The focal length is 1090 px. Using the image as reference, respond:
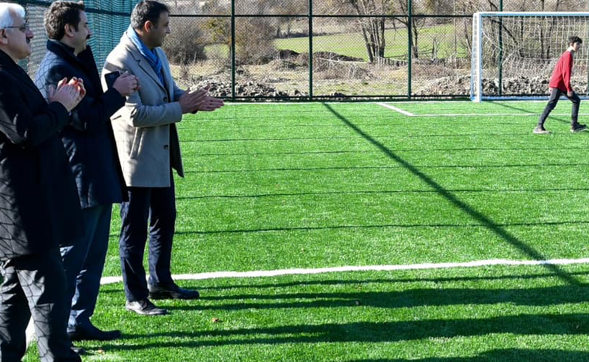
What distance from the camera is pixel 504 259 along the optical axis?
308 inches

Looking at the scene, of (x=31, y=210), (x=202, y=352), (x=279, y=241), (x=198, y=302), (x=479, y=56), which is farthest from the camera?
(x=479, y=56)

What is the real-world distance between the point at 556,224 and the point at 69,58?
4.97m

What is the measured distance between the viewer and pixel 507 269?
7476mm

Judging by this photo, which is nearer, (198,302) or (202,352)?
(202,352)

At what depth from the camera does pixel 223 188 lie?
11.8 m

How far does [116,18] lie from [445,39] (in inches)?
436

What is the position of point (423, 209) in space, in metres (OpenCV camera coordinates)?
(1.21, 0.27, 10.15)

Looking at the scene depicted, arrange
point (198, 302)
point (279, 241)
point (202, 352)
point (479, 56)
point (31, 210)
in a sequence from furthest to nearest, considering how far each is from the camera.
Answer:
1. point (479, 56)
2. point (279, 241)
3. point (198, 302)
4. point (202, 352)
5. point (31, 210)

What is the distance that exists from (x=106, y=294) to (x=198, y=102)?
155 centimetres

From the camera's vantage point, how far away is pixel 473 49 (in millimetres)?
27878

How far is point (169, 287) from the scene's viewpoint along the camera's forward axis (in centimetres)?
704

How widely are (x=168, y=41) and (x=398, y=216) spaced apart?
2051 cm

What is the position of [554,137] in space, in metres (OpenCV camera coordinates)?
(4.02, -0.67, 16.59)

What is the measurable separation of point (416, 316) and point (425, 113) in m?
16.5

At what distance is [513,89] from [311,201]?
18.8 metres

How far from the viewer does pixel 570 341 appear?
5715 mm

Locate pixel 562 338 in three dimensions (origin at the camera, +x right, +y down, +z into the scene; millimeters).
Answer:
(1441, 855, 5779)

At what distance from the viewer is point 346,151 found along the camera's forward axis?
15.3 m

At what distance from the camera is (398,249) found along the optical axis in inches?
327

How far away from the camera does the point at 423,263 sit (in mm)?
7798

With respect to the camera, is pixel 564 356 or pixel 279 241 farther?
pixel 279 241
